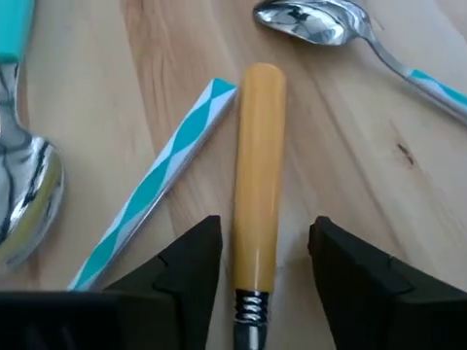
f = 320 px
### fingers to the teal-and-white patterned handle at <201, 120> how far
Use a full sentence.
Right now, the teal-and-white patterned handle at <201, 120> is 1.8 inches from the gripper tips.

### What's the along-axis gap between the gripper tips and the spoon at <326, 22>? Use a full sentence.
To be level with the spoon at <326, 22>, the gripper must still advance 2.1 inches.

### Where does the spoon at <326, 22> sit, left or right, with respect to the gripper? Use a full sentence.
To center on the spoon at <326, 22>, the arm must translate right.

### wrist view, how much up or down to line the jaws with the spoon at <326, 22>? Use a full sentence.
In the wrist camera image, the vertical offset of the spoon at <326, 22> from the gripper's pointing line is 2.8 inches up.

### How much approach distance remains between the fingertips and the slanting teal handle at <4, 17>? Use a full sentence.
The forward distance from the fingertips along the tool axis to the slanting teal handle at <4, 17> is 1.5 inches.

